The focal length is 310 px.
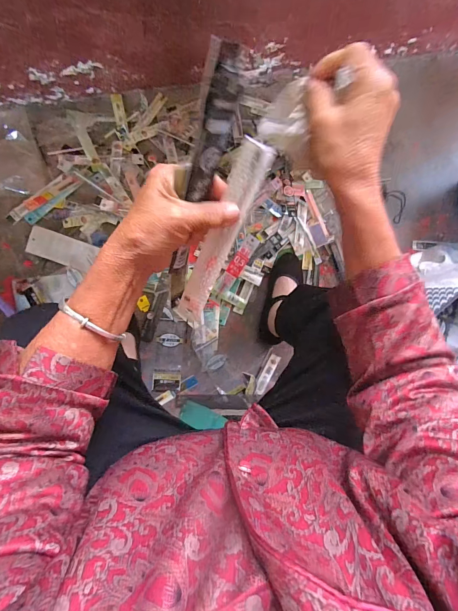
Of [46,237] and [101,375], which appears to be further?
[46,237]

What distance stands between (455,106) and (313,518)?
122.8 cm

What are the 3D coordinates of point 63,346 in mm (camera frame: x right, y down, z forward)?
(-135, 33, 249)

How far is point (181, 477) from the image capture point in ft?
0.79

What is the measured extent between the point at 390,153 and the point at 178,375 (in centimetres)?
85.4

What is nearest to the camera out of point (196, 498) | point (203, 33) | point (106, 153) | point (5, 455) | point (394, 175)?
point (196, 498)

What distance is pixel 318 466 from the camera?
229mm

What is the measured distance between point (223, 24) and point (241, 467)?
0.84 m

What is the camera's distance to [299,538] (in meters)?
0.19

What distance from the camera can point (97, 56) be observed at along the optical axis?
2.210ft

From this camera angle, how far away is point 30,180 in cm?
72.7

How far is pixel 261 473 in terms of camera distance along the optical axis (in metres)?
0.24

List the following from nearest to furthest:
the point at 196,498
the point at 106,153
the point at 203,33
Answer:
the point at 196,498, the point at 203,33, the point at 106,153

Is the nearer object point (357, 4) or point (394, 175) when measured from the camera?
point (357, 4)

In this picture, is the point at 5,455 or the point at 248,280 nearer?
the point at 5,455

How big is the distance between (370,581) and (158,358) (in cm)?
62.9

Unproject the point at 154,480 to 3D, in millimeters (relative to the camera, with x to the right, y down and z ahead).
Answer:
(-57, 134, 234)

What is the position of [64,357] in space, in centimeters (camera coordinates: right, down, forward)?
(-13.3, 4.2, 24.7)

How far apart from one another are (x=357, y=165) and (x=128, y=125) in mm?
728

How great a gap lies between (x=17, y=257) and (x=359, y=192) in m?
0.77

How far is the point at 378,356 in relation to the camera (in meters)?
0.28

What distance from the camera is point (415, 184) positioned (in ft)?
2.87

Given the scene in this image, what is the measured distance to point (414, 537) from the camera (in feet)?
0.53
